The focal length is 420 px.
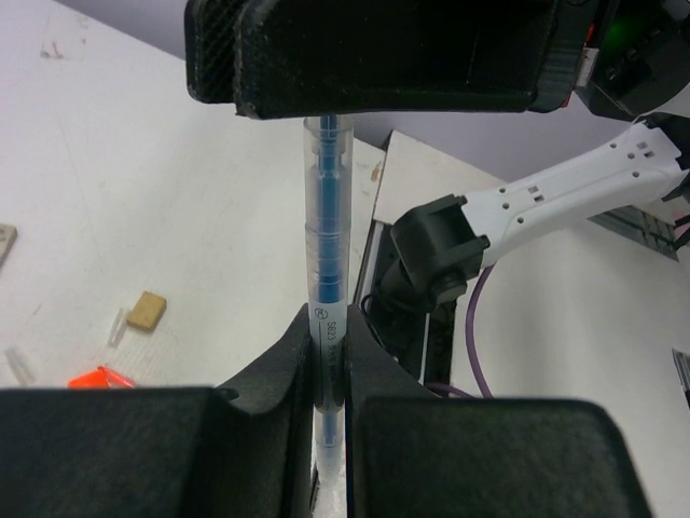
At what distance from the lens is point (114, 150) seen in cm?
46.9

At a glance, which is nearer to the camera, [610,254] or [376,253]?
[376,253]

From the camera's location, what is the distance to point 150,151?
1.594ft

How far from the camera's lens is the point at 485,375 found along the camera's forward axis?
0.488 m

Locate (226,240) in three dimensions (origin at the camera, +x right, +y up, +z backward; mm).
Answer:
(-137, 24, -463)

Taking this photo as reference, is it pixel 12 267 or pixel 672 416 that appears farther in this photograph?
pixel 672 416

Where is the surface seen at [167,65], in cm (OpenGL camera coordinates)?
(-25.1, 26.9, -56.8)

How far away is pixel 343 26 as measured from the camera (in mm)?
62

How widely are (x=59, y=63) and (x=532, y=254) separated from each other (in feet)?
2.239

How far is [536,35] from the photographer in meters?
0.094

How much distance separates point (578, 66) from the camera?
0.330 feet

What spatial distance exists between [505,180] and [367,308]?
0.374 m

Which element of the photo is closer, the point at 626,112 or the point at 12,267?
the point at 626,112

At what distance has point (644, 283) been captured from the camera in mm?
712

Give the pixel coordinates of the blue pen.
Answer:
[326,248]

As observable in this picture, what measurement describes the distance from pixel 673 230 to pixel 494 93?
3.217ft

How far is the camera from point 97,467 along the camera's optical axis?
0.029 metres

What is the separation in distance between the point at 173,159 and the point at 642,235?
32.33 inches
